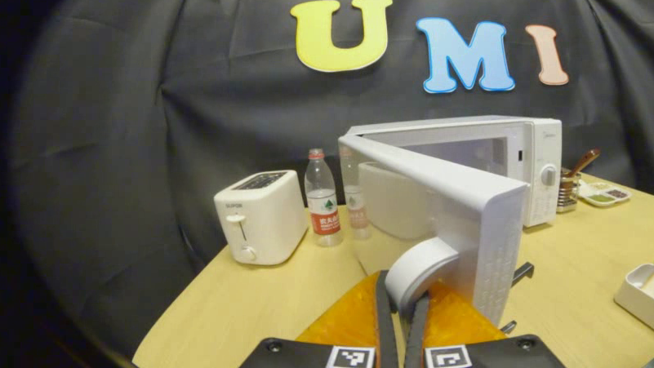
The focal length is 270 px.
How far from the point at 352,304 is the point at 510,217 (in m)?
0.088

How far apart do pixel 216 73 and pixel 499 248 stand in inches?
36.76

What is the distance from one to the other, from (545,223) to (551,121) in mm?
284

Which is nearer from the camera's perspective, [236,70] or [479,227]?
[479,227]

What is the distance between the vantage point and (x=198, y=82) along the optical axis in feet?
2.546

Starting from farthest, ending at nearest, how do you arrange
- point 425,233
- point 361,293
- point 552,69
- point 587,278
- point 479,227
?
point 552,69 → point 587,278 → point 425,233 → point 361,293 → point 479,227

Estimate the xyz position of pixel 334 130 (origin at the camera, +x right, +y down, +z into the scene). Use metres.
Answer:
(0.019, -0.187, 0.804)

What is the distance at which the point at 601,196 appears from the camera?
433mm

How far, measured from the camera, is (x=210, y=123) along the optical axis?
807 mm

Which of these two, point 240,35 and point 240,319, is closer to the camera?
point 240,319

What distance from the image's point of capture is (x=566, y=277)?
0.269 m

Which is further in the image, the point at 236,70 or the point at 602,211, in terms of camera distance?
the point at 236,70

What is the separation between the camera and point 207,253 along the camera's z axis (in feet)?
3.153

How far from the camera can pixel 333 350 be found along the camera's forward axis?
7.4cm

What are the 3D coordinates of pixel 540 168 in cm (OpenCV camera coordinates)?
(41.7, -2.4, 38.8)

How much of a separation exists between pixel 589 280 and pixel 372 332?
17.10 inches

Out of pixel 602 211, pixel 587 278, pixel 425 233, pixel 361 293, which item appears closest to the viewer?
pixel 361 293

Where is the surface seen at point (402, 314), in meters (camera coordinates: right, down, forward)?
(0.032, 0.075, 0.112)

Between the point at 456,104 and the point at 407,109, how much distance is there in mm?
179

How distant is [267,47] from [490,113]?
2.690 feet

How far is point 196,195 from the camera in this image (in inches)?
34.62

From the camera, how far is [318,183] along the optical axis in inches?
22.89

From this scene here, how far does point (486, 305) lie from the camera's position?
111 millimetres
